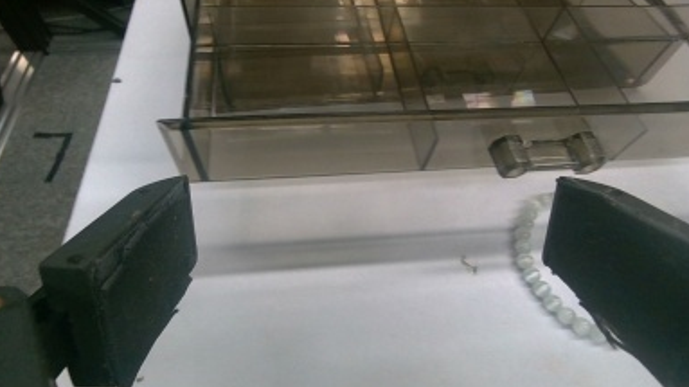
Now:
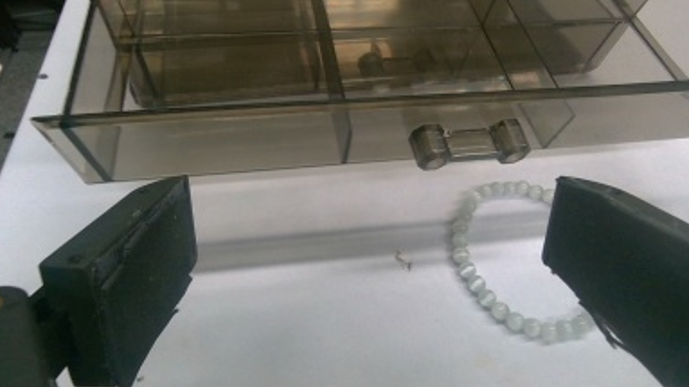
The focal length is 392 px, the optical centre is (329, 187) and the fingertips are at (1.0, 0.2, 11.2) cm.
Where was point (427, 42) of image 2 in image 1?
[486, 56]
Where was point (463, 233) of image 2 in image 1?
[526, 239]
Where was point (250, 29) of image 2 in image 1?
[322, 41]
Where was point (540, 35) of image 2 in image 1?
[600, 51]
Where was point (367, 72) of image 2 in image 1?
[429, 84]
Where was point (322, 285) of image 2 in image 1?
[393, 285]
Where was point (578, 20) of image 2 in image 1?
[630, 37]
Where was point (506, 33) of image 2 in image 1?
[568, 49]
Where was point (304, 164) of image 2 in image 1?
[383, 170]
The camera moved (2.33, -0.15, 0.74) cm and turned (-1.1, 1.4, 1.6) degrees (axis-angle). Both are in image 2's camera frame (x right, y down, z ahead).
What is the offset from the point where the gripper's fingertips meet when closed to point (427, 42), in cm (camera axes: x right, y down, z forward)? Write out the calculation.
Same point in image 1: (486, 56)
Lens distortion: small
Corrected for the turn = (486, 56) rotated by (1.1, -1.4, -1.6) degrees = (472, 45)
Parallax in x = 472 - 427 = 45 px
Pixels from centre = 472 - 329 = 143 px
Depth = (focal length * move right - pixels from centre * move ahead) / parallax = (392 * 2.33 - 143 * 0.74) / 45 = (913.36 - 105.82) / 45 = 807.54 / 45 = 17.9 cm
Right of the camera = (x - centre x) * depth / focal length = (427 - 329) * 17.9 / 392 = 4.5 cm
Down from the camera = (y - centre y) * depth / focal length = (42 - 187) * 17.9 / 392 = -6.6 cm
From the fingertips = (right, down, depth) - fingertips = (4.5, -6.6, 17.9) - (1.0, 0.2, 11.2) = (3.5, -6.8, 6.7) cm
Is that point where the fingertips would close? no
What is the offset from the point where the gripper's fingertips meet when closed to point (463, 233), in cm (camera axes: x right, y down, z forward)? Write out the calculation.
Same point in image 1: (526, 239)
Lens distortion: small
Corrected for the turn = (526, 239) rotated by (1.1, -1.4, -1.6) degrees = (515, 225)
Parallax in x = 515 - 463 = 52 px
Pixels from centre = 515 - 329 = 186 px
Depth = (focal length * move right - pixels from centre * move ahead) / parallax = (392 * 2.33 - 186 * 0.74) / 52 = (913.36 - 137.64) / 52 = 775.72 / 52 = 14.9 cm
Right of the camera = (x - centre x) * depth / focal length = (463 - 329) * 14.9 / 392 = 5.1 cm
Down from the camera = (y - centre y) * depth / focal length = (233 - 187) * 14.9 / 392 = 1.7 cm
From the fingertips = (right, down, depth) - fingertips = (5.1, 1.7, 14.9) - (1.0, 0.2, 11.2) = (4.1, 1.5, 3.7) cm
Is that point where the fingertips would close? no
